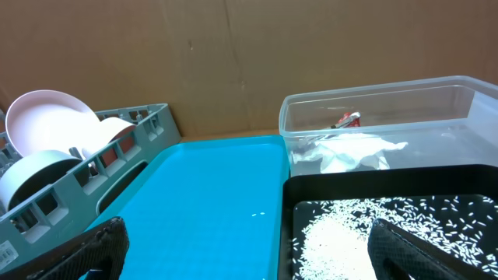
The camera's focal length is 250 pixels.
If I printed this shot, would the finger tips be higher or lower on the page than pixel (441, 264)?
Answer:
higher
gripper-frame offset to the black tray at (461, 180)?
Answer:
right by 0.273 m, down by 0.109 m and forward by 0.200 m
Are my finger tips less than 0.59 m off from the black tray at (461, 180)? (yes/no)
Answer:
yes
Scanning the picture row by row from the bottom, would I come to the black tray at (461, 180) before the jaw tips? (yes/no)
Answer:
no
